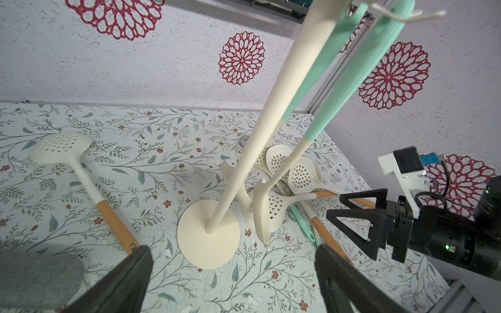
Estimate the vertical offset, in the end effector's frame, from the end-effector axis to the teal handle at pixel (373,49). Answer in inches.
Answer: 3.7 in up.
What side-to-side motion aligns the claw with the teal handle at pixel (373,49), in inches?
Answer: 3.3 in to the right.
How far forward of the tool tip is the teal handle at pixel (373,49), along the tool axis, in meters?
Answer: 0.062 m.
